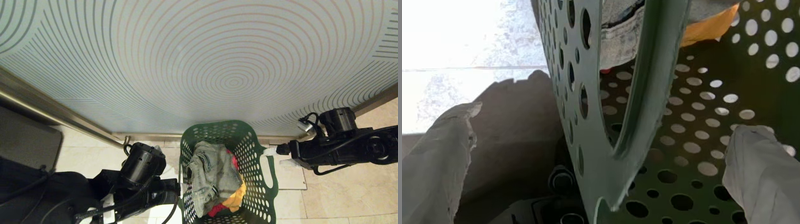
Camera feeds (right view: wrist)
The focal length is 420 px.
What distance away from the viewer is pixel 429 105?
0.499 meters

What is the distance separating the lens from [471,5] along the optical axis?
47.1 centimetres

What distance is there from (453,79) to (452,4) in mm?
88

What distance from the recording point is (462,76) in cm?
50.0

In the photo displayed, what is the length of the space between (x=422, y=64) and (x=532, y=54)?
0.435 feet

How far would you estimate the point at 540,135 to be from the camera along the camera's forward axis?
0.580 m

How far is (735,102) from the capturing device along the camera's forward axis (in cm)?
42.5

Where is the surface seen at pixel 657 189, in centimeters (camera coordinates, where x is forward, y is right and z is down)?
(34.0, 4.6, 6.4)

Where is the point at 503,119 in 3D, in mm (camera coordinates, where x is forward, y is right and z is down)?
(546, -131, 9)

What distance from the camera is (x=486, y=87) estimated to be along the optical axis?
0.518 metres

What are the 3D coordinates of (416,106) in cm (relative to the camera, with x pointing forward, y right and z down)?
(49.2, -22.6, -0.8)

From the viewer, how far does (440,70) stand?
1.596ft

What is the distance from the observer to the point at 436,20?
1.511 ft

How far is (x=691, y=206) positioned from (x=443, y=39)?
32.9cm

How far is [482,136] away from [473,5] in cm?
16.9

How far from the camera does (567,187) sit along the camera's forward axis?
1.275 ft

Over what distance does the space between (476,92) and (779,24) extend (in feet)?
1.126

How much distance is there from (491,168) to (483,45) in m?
0.173
